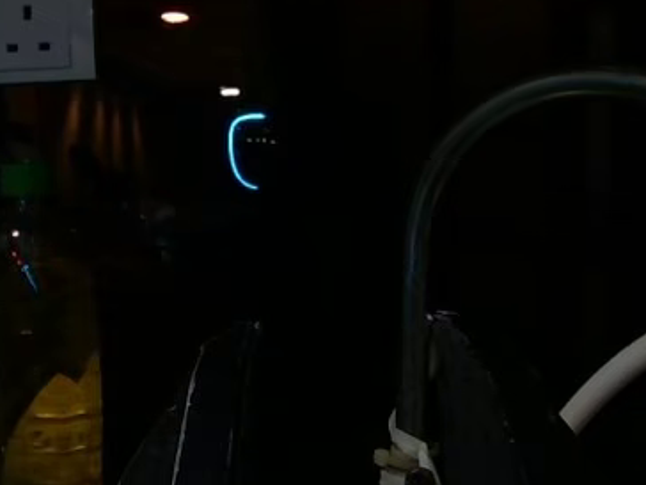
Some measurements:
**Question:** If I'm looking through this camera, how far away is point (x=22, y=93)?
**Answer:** 0.436m

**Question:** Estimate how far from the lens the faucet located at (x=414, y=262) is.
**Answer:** 0.368m

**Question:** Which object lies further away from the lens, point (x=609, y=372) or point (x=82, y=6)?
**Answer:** Point (x=82, y=6)

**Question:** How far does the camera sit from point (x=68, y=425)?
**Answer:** 0.390m

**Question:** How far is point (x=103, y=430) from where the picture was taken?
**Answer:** 0.392m

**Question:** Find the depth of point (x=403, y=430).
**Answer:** 0.380m

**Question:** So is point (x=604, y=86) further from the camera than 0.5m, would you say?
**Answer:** No

